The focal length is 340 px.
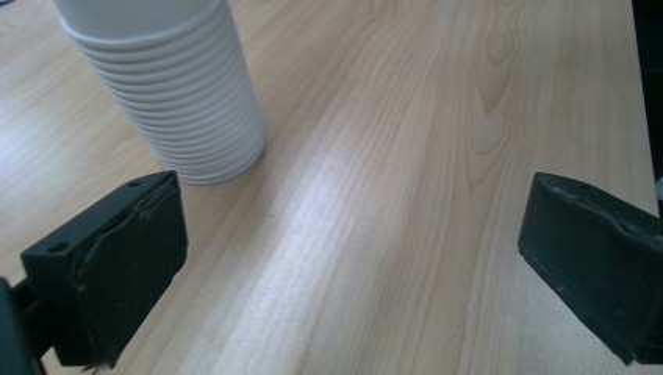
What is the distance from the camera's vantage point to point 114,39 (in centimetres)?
13.6

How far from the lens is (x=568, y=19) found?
0.304 meters

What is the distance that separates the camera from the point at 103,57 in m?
0.143

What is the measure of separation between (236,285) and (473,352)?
0.119 m

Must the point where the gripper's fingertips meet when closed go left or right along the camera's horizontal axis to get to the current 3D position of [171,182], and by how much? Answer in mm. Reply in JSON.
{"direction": "left", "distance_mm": 49}

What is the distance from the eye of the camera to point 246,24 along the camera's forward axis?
12.62 inches

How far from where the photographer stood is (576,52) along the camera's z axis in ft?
0.909

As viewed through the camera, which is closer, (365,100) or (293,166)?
(293,166)

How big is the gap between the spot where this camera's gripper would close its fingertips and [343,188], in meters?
0.097

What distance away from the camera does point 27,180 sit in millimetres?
223

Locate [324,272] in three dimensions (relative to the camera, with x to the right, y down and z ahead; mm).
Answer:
(-4, 45, 179)

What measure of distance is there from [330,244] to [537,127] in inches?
6.49

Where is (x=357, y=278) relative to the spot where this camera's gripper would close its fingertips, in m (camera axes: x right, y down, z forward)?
(0.003, 0.045, 0.065)

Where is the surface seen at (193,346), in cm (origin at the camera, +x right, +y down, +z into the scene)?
(-6.6, 7.6, 16.1)

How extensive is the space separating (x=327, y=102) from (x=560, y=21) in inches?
9.14

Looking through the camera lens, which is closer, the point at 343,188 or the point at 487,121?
the point at 343,188

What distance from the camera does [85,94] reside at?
0.272 m

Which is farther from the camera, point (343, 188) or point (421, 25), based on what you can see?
point (421, 25)

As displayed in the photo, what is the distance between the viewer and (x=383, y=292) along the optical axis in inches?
6.75

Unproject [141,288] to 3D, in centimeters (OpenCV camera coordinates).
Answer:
(-4.0, 2.1, 7.1)

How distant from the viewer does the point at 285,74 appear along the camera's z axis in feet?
0.901

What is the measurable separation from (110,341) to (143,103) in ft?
0.430

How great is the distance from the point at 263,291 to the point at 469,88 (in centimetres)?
20.7

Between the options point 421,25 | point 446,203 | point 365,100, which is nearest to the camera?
point 446,203

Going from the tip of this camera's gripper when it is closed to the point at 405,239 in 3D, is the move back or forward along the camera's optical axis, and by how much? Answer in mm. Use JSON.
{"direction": "forward", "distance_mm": 76}

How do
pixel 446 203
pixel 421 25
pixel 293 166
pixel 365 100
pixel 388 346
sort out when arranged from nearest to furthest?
pixel 388 346 < pixel 446 203 < pixel 293 166 < pixel 365 100 < pixel 421 25

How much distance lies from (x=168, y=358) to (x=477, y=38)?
0.322 metres
